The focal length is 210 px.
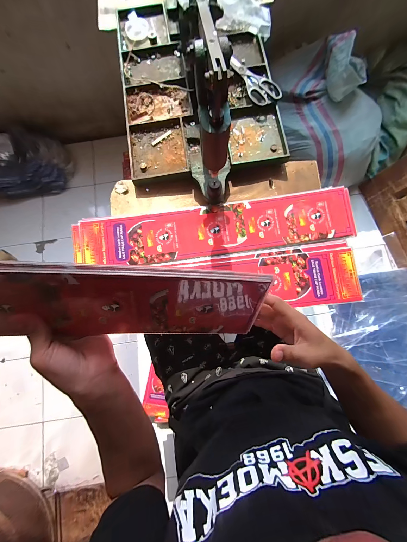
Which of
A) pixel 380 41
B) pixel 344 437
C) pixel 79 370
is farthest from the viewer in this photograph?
pixel 380 41

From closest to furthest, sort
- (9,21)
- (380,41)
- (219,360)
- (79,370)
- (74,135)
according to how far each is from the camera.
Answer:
(79,370) < (219,360) < (9,21) < (380,41) < (74,135)

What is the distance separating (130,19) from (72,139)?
3.725ft

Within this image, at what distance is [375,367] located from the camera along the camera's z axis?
1.036 metres

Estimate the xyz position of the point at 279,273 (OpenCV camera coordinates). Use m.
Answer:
(0.155, 0.005, 0.431)

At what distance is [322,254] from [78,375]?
0.463 m

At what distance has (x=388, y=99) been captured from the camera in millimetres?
1122

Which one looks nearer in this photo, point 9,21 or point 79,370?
point 79,370

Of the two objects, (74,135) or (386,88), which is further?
(74,135)

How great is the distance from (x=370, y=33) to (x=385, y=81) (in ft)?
0.776

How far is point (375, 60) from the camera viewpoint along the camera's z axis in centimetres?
113.8

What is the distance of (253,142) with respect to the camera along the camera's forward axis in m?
0.490

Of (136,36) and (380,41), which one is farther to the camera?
(380,41)

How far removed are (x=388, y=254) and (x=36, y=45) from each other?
2.091 meters

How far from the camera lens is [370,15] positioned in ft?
3.335

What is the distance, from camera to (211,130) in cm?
27.7

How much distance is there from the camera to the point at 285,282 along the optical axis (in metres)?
0.429

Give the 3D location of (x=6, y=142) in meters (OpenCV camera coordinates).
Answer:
(-1.254, -0.817, 1.335)

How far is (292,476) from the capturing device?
23.0 centimetres

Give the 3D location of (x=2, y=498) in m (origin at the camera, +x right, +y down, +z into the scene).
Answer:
(-0.890, 1.010, 0.929)

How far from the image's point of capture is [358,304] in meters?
1.105

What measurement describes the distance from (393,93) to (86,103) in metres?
1.753

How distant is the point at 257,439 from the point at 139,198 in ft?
1.666
